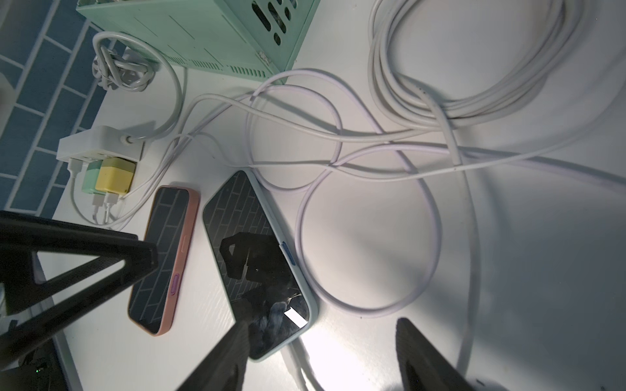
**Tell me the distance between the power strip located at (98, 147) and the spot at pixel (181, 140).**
10.7 cm

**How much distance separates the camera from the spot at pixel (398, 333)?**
9.0 cm

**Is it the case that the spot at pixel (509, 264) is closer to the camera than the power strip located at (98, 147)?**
Yes

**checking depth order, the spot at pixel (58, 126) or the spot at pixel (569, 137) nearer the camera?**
The spot at pixel (569, 137)

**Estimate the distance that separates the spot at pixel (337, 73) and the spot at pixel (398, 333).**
19.7 cm

